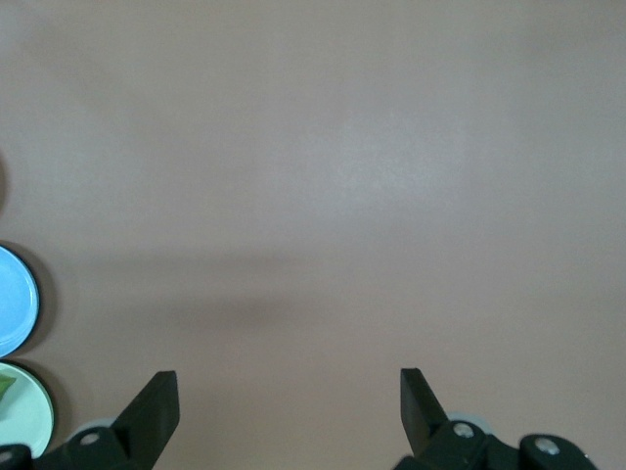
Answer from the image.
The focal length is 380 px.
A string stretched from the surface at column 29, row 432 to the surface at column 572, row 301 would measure 92.1 centimetres.
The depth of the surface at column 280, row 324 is 62.7 centimetres.
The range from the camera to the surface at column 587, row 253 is 61.5 centimetres.
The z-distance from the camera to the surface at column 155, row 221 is 61.3 centimetres.
